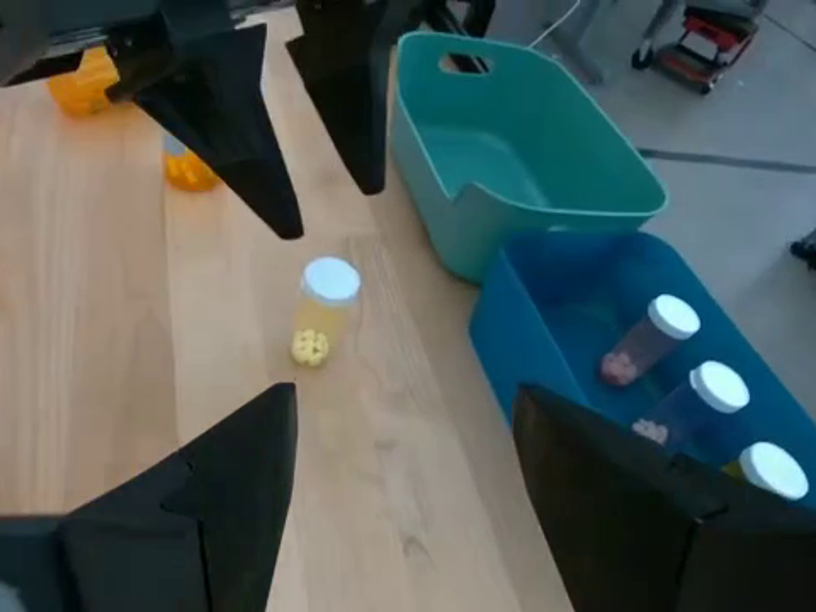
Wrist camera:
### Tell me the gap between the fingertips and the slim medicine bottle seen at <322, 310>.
15.3 centimetres

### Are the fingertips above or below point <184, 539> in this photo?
above

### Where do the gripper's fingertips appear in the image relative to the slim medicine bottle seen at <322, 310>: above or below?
below

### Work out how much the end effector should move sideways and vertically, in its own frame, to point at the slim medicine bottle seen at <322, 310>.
left 2.4 centimetres, then down 3.6 centimetres

